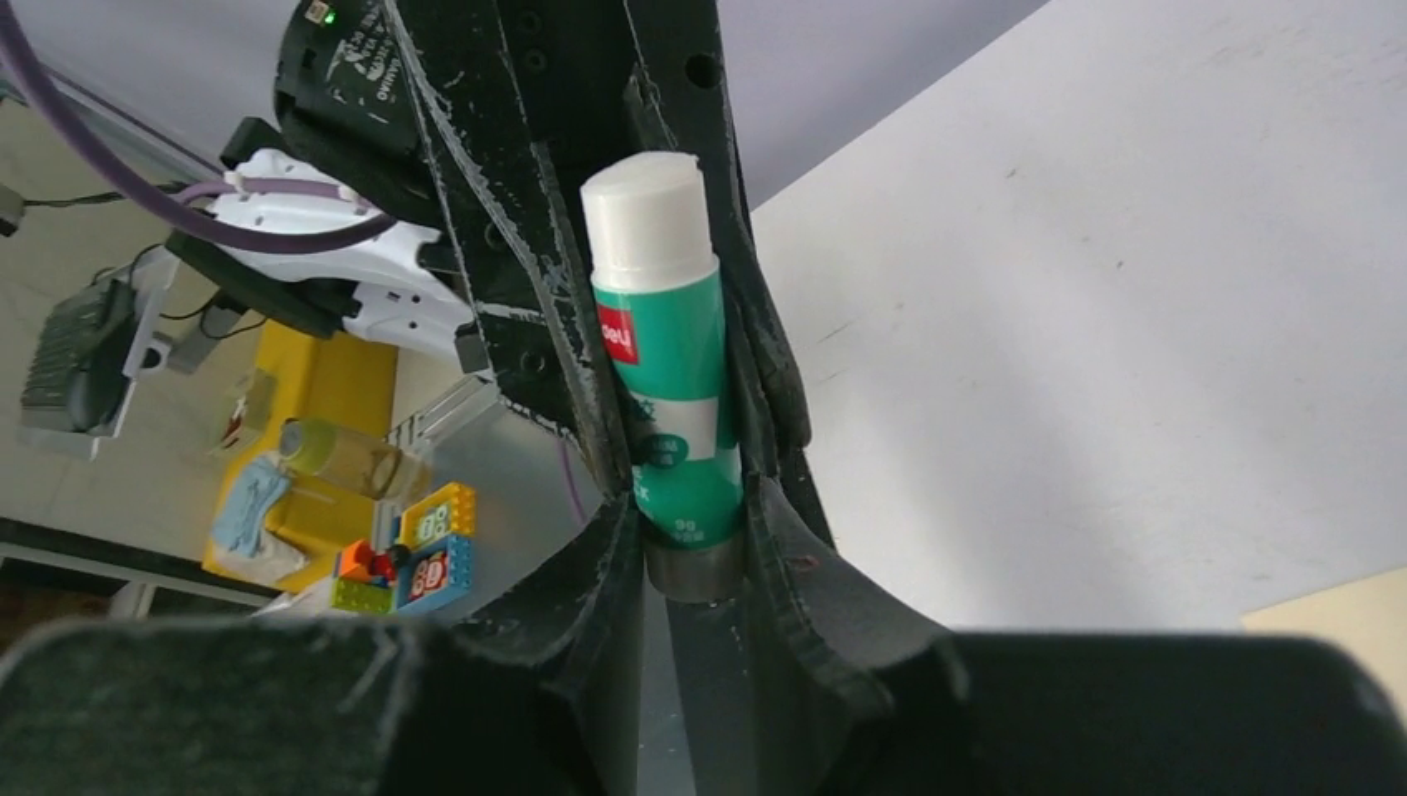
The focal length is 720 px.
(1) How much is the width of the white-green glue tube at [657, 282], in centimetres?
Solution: 1.6cm
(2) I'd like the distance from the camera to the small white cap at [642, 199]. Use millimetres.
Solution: 103mm
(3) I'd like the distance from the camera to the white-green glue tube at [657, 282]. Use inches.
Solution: 4.2in
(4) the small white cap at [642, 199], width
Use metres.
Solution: 0.018m
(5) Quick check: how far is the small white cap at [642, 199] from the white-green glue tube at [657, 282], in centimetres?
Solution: 1.2cm
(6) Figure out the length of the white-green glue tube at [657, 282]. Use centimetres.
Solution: 7.3cm
